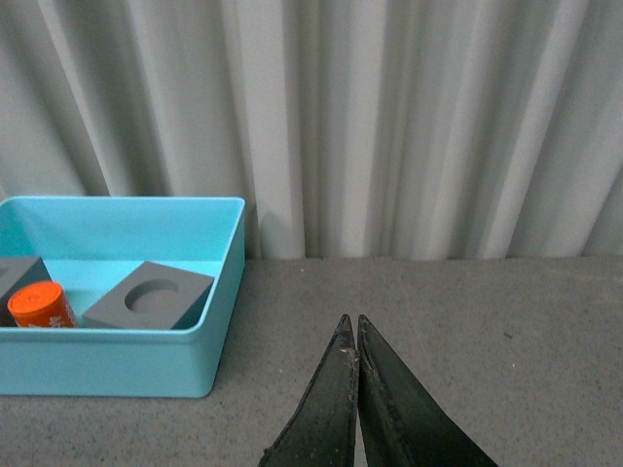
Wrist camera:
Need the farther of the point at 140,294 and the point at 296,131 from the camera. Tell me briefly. I'd go with the point at 296,131.
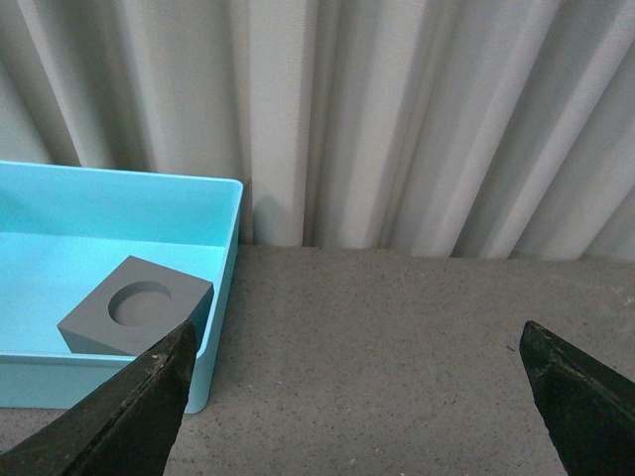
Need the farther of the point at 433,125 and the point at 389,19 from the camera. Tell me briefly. I'd go with the point at 433,125.
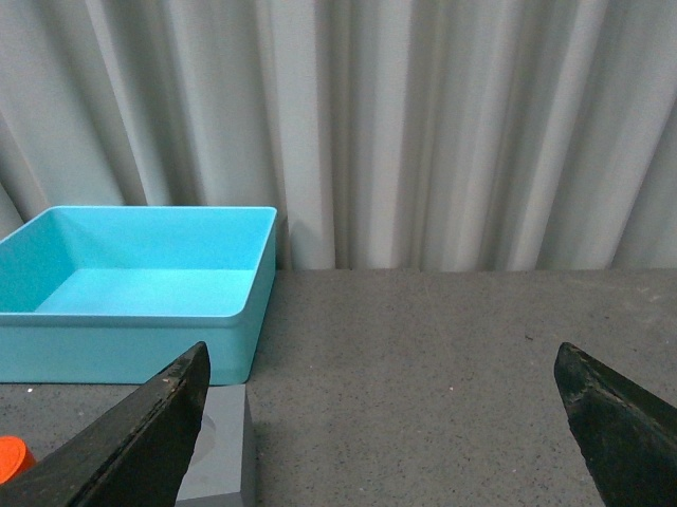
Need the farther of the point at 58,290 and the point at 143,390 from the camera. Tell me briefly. I'd go with the point at 58,290.
